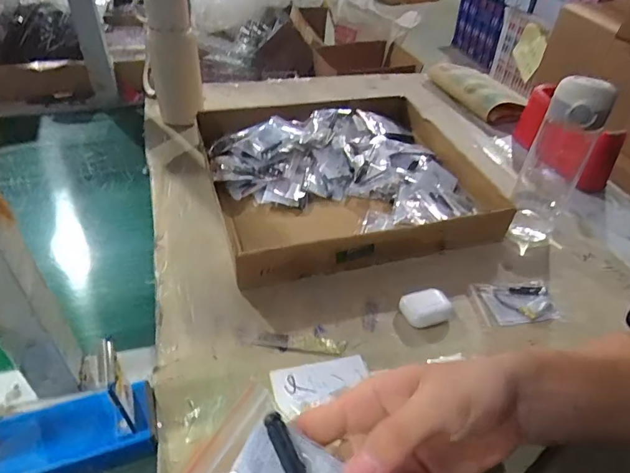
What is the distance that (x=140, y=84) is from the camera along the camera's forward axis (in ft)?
2.994

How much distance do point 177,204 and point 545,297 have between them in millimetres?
514

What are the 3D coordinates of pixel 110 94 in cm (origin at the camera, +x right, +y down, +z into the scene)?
(-41.0, -28.5, 92.3)

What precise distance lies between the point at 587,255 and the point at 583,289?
77 millimetres

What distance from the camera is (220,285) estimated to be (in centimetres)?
56.2

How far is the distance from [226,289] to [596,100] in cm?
46.9

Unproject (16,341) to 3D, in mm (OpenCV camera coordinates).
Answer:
(-257, 90, 396)

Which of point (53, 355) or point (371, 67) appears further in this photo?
point (371, 67)

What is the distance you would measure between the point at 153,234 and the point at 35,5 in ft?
2.281

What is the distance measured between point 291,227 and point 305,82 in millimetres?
467

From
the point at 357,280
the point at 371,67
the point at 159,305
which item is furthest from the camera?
the point at 371,67

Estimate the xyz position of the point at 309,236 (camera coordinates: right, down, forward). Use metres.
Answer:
(-0.008, 0.000, 0.657)

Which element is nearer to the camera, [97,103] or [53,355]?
[53,355]

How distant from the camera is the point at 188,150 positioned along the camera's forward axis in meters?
0.791

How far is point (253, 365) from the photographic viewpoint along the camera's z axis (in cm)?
49.0

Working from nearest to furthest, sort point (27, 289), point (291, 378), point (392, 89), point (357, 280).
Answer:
point (27, 289) → point (291, 378) → point (357, 280) → point (392, 89)

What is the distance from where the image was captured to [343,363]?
496 mm

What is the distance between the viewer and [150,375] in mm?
461

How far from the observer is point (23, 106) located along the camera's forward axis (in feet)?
3.004

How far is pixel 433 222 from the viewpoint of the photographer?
60.7 centimetres

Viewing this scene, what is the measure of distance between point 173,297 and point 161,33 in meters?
0.474

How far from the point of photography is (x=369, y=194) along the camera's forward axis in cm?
72.3

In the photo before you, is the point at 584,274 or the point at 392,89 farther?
the point at 392,89
